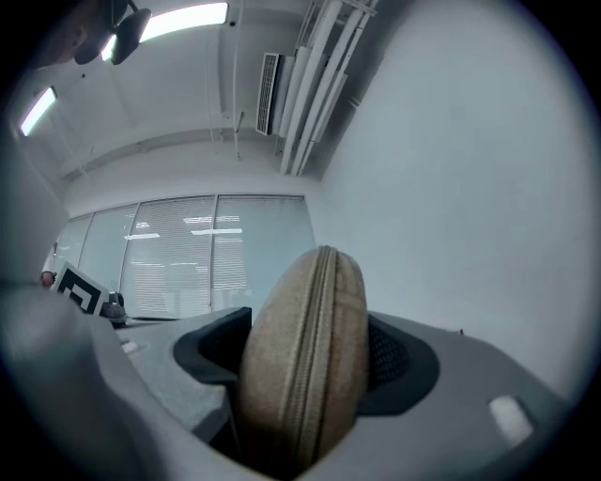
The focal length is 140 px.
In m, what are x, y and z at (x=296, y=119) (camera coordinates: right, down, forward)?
(-0.059, -1.242, 1.206)

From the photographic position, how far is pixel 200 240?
1.213 metres

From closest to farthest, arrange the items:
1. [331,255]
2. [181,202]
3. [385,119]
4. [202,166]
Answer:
[331,255]
[385,119]
[181,202]
[202,166]

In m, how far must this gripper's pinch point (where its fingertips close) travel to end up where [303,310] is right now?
0.038

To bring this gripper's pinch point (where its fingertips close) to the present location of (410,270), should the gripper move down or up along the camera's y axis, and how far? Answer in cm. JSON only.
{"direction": "down", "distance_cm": 14.0}

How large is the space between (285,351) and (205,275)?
4.569 ft

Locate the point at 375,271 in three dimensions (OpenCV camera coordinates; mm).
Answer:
(596, 251, 1070)

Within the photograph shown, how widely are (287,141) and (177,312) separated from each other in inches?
81.22

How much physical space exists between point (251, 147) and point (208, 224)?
4.478 ft

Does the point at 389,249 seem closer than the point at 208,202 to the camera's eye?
Yes

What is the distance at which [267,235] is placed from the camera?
145.5 centimetres

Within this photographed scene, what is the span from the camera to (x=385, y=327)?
0.229 feet

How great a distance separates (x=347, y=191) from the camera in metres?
1.378

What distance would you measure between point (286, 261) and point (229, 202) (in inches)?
36.24

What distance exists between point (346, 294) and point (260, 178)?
6.231 ft

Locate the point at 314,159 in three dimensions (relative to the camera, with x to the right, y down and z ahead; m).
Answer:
(0.196, -1.309, 2.107)

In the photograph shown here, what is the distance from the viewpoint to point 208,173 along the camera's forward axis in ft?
4.916

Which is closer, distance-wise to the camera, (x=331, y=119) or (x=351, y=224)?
(x=351, y=224)

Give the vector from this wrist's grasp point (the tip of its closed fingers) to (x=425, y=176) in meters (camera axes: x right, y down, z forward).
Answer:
(0.745, -0.435, 0.538)

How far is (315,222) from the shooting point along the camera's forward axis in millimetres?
1673

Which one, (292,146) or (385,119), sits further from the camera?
(292,146)

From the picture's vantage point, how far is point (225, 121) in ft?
4.556

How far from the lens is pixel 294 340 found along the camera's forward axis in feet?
0.206

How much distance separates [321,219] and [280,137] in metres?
1.337

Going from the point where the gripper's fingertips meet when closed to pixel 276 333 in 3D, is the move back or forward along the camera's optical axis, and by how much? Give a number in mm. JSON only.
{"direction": "back", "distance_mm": 38}

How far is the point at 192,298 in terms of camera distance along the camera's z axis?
1.018 m

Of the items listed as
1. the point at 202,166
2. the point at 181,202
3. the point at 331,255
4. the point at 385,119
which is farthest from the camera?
the point at 202,166
